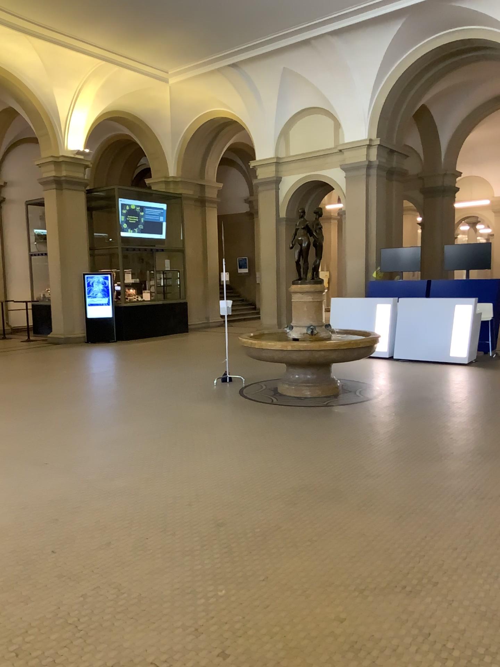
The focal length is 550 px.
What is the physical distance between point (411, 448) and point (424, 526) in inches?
58.5

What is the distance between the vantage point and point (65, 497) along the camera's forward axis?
4.05 meters

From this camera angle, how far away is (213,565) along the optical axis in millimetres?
3068

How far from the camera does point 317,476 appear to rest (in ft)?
14.3

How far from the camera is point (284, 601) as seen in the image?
2.72 metres

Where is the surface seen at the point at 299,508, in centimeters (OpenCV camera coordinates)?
(35, 125, 381)

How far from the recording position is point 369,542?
130 inches

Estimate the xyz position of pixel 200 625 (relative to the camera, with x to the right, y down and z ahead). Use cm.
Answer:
(-22, 138, 256)

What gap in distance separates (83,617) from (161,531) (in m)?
0.91

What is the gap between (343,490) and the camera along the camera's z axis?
4.10m

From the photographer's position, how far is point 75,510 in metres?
3.83

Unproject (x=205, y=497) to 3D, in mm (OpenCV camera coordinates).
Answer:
(-313, 1243, 4016)

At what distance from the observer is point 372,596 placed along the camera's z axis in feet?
8.99

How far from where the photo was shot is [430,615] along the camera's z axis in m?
2.59
